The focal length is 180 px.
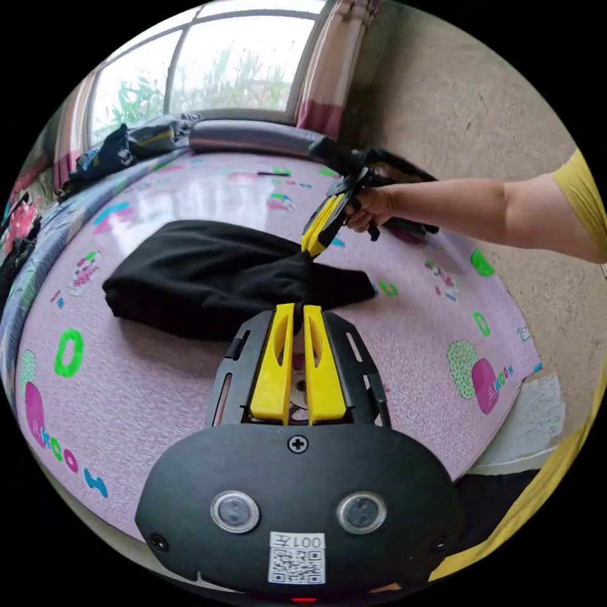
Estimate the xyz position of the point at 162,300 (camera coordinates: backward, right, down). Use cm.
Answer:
(-17.1, -17.0, -0.8)

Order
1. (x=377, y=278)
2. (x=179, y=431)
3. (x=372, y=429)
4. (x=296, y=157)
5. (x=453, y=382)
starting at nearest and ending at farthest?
1. (x=372, y=429)
2. (x=179, y=431)
3. (x=453, y=382)
4. (x=377, y=278)
5. (x=296, y=157)

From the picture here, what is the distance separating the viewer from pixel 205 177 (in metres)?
0.538

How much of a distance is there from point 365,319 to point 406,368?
10.6 cm

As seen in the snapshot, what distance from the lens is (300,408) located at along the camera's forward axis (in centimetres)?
18.3

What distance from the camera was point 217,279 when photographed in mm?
216

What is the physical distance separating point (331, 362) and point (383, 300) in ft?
0.934

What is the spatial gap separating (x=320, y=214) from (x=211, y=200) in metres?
0.389

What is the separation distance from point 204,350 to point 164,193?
62.8cm

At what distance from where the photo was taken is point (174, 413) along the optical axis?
0.142 meters

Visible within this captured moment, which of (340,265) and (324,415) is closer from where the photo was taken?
(324,415)

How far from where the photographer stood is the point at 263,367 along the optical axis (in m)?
0.078

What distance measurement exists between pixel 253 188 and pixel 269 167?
33.5 cm

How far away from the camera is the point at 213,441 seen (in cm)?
4.3

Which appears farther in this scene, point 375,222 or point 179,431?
point 375,222

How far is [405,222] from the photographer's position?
553mm

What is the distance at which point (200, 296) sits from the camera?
18.2cm

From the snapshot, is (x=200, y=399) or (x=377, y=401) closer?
(x=377, y=401)

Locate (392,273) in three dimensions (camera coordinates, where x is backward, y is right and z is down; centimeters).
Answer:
(-39.4, 20.7, -8.0)

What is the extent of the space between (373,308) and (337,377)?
257 millimetres

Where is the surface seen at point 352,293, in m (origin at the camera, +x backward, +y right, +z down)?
(-0.303, 0.080, -0.023)

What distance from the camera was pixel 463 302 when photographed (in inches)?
16.66

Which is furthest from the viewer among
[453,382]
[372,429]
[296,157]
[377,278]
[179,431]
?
[296,157]
